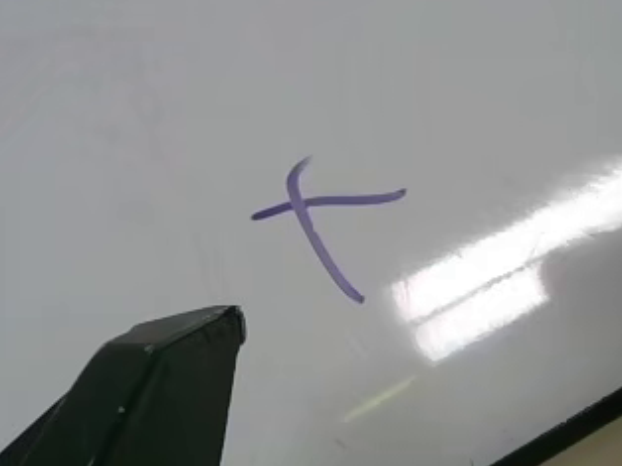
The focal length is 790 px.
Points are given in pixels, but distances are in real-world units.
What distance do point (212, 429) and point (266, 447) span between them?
0.071m

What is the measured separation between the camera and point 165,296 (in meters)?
0.175

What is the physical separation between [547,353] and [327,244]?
5.6 centimetres

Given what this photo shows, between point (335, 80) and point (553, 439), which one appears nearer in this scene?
point (553, 439)

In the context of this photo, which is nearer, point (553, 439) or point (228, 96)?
point (553, 439)

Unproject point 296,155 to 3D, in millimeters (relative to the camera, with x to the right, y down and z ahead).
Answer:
(-3, -18, 189)

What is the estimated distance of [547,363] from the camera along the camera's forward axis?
0.170 meters

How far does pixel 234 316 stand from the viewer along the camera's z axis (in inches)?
4.24

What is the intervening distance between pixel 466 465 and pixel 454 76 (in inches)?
3.82

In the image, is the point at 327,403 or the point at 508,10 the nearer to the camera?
the point at 327,403

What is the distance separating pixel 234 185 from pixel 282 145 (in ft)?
0.049

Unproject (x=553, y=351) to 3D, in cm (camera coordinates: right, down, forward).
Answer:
(5.5, 2.7, 17.1)

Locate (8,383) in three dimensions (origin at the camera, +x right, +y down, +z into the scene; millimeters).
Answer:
(-60, 30, 166)

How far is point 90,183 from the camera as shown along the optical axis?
18.4 cm

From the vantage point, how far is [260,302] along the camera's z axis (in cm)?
17.5

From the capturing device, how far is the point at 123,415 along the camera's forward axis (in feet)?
0.234

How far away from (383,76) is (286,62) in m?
0.024

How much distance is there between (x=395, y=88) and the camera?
0.197 m

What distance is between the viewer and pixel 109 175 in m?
0.185

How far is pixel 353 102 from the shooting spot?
0.195 m

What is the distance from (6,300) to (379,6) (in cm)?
11.4
